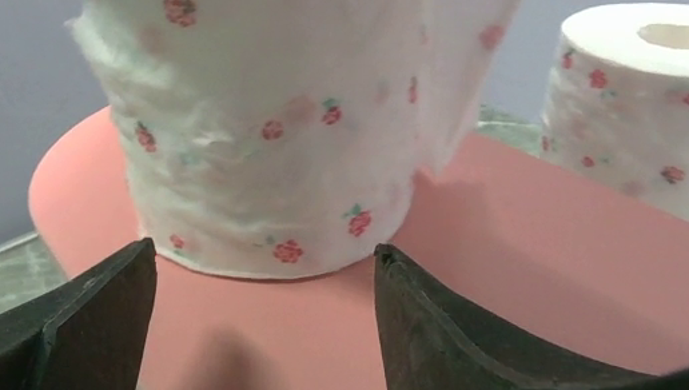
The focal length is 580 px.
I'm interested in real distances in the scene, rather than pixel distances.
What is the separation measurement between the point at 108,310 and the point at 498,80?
65.1cm

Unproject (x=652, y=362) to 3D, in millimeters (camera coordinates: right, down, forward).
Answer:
(80, 44, 161)

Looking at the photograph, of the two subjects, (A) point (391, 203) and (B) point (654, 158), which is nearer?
(A) point (391, 203)

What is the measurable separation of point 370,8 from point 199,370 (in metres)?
0.11

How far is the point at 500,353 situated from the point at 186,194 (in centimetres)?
11.5

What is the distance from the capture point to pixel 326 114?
15.9 cm

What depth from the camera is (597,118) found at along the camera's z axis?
0.29m

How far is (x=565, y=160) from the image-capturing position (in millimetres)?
321

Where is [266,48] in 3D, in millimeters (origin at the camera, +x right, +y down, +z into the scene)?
(-20, -36, 142)

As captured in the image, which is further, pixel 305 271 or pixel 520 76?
pixel 520 76

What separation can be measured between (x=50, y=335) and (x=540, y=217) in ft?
0.57

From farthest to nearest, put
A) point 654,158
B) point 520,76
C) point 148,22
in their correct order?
point 520,76, point 654,158, point 148,22

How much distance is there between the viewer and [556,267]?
0.632 feet

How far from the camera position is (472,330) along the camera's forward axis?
92 mm

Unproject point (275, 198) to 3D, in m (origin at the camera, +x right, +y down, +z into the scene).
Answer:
(-0.021, 0.001, 0.170)

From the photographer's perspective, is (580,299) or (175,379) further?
(580,299)

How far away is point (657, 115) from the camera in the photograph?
277 millimetres

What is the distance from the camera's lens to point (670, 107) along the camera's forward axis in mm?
273

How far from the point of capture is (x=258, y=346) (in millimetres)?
165

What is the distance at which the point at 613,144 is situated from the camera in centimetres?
29.5

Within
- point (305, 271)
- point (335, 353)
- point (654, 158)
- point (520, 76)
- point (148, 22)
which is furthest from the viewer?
point (520, 76)

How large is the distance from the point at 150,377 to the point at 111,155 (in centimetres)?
13.2

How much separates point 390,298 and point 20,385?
7.4 cm
